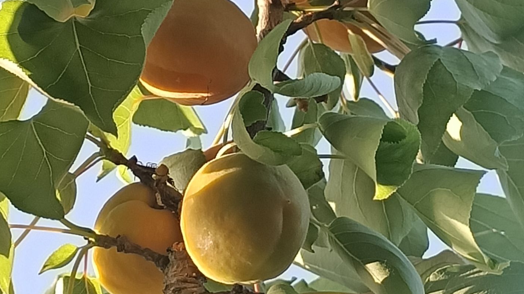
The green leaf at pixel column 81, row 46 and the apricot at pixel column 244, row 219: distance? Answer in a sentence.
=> Measured point to point, the green leaf at pixel column 81, row 46 and the apricot at pixel column 244, row 219 are 9.3 cm apart.
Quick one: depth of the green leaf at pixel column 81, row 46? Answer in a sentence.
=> In camera coordinates, the green leaf at pixel column 81, row 46 has a depth of 45.1 cm.
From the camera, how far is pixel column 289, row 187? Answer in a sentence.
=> The z-distance from the camera to pixel column 289, row 187 is 49.7 cm.
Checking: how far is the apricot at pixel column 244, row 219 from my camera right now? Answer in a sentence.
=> From the viewpoint of this photo, the apricot at pixel column 244, row 219 is 48.6 cm away.
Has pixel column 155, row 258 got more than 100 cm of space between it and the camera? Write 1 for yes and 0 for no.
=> 0
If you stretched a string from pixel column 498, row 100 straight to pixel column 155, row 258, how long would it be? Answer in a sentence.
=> The direct distance between pixel column 498, row 100 and pixel column 155, row 258 works out to 15.6 cm.
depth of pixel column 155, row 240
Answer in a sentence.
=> Measured from the camera, pixel column 155, row 240 is 54.9 cm away.
